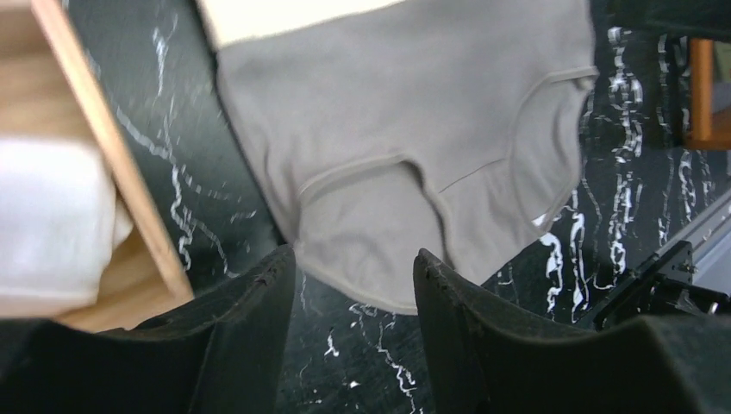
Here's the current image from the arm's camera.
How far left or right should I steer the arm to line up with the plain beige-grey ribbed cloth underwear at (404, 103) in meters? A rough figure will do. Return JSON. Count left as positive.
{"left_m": -0.03}
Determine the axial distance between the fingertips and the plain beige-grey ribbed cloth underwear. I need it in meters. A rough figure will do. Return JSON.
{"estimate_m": 0.12}
